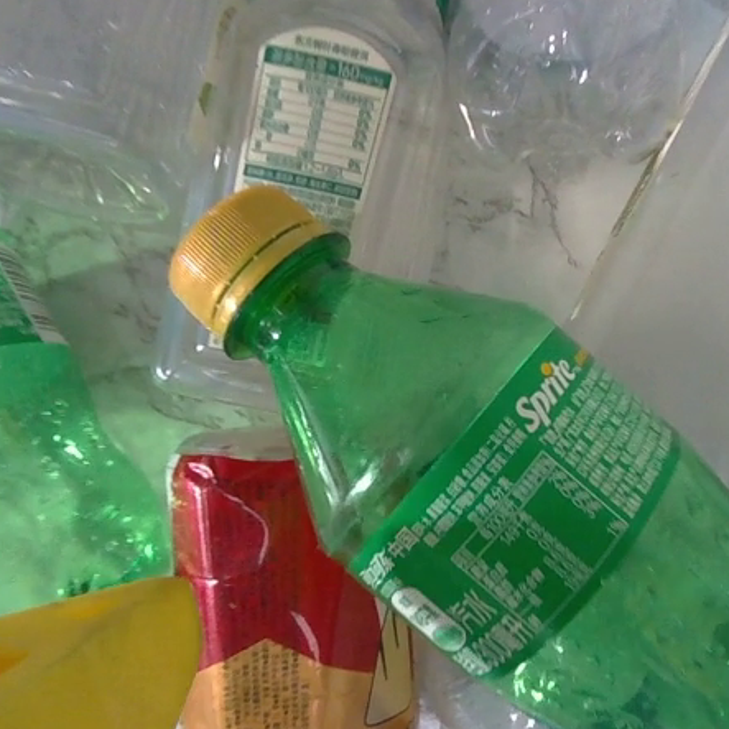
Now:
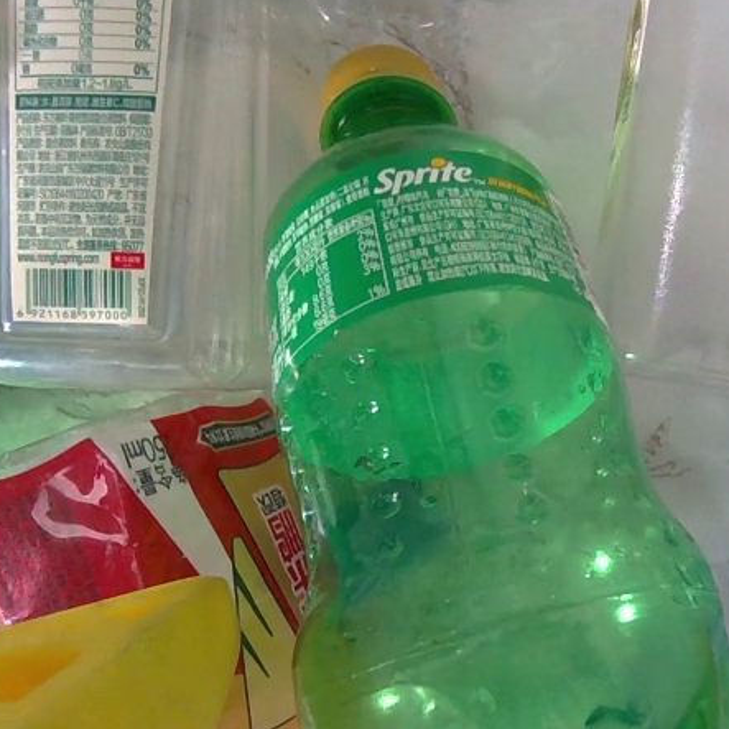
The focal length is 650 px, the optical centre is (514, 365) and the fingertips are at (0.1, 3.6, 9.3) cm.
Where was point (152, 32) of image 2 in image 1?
[367, 137]
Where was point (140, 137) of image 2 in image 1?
[344, 218]
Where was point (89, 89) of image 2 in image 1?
[309, 172]
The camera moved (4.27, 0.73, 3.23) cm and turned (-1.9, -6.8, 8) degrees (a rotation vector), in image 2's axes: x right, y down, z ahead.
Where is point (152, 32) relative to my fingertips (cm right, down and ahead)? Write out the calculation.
In image 1: (367, 137)
Lens distortion: small
With the camera's turn undone = (367, 137) rotated by (1.9, 6.8, -8) degrees = (414, 135)
Disparity in x = 414 − 152 = 262 px
Pixels from centre = 414 − 514 = -100 px
Depth = (focal length × move right − pixels from centre × move ahead) / disparity = (650 × 4.27 − (-100) × 3.23) / 262 = (2775.5 − (-323)) / 262 = 3098.5 / 262 = 11.8 cm
Right of the camera = (x − centre x) × depth / focal length = (152 − 514) × 11.8 / 650 = -6.6 cm
Down from the camera = (y − centre y) × depth / focal length = (32 − 365) × 11.8 / 650 = -6.0 cm
Offset = (right, down, depth) − fingertips = (-6.6, -6.0, 11.8) − (0.1, 3.6, 9.3) = (-6.7, -9.6, 2.5) cm
Between the fingers? no
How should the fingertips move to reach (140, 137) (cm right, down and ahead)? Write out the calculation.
In image 1: (344, 218)
Lens distortion: small
With the camera's turn undone = (344, 218) rotated by (1.9, 6.8, -8) degrees = (403, 219)
Disparity in x = 403 − 140 = 263 px
Pixels from centre = 403 − 514 = -111 px
Depth = (focal length × move right − pixels from centre × move ahead) / disparity = (650 × 4.27 − (-111) × 3.23) / 263 = (2775.5 − (-358.53)) / 263 = 3134.03 / 263 = 11.9 cm
Right of the camera = (x − centre x) × depth / focal length = (140 − 514) × 11.9 / 650 = -6.8 cm
Down from the camera = (y − centre y) × depth / focal length = (137 − 365) × 11.9 / 650 = -4.2 cm
Offset = (right, down, depth) − fingertips = (-6.8, -4.2, 11.9) − (0.1, 3.6, 9.3) = (-6.9, -7.8, 2.6) cm
Between the fingers? no
